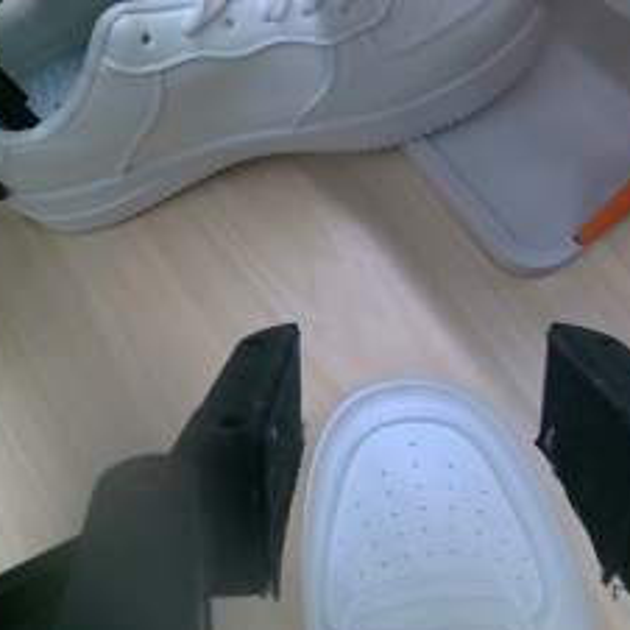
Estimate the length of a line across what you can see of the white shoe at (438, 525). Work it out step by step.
True size ≈ 9.0 cm
Endpoints: (305, 525), (556, 525)
Size in pixels = 556 - 305 = 251 px
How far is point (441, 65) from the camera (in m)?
0.278
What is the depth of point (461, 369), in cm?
28.0
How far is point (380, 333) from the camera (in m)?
0.288
